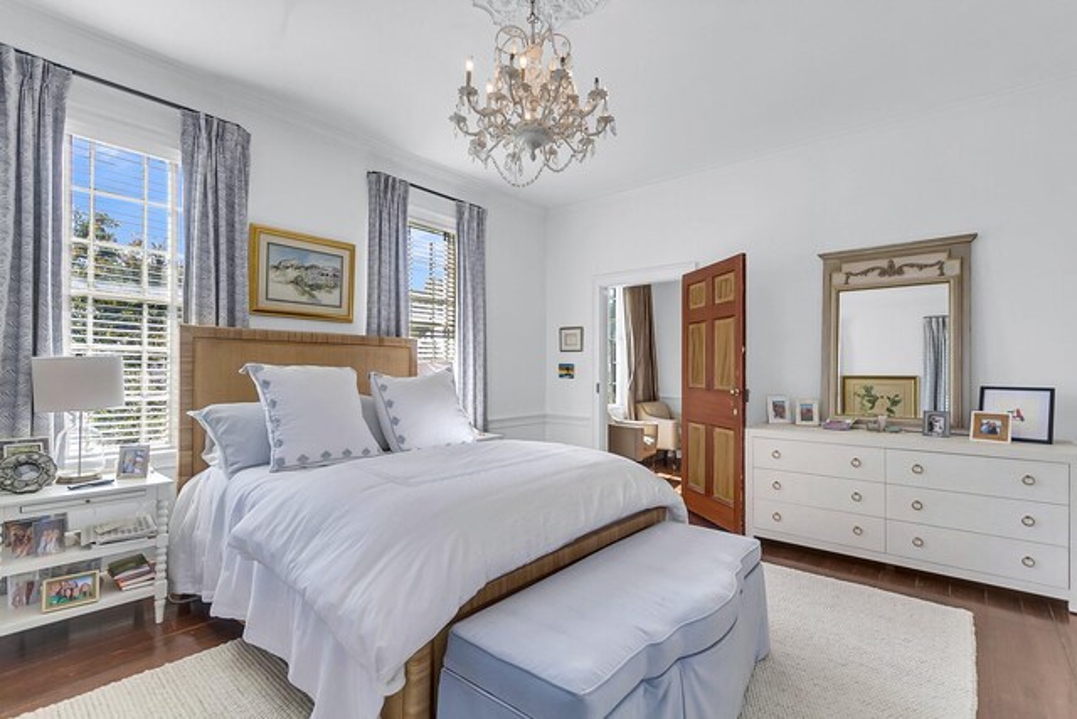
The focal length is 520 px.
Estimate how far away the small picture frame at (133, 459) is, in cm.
251.4
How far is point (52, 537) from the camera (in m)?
2.275
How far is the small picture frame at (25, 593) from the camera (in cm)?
224.2
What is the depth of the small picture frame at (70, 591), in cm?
225.2
